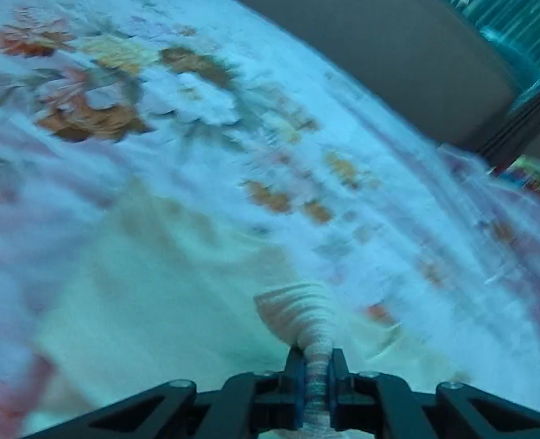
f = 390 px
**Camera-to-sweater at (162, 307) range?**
23.6 centimeters.

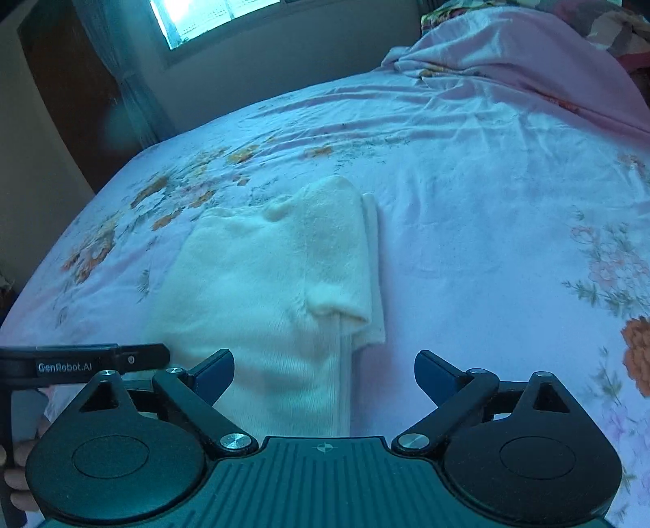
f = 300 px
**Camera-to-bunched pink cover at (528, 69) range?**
35.4 centimeters.

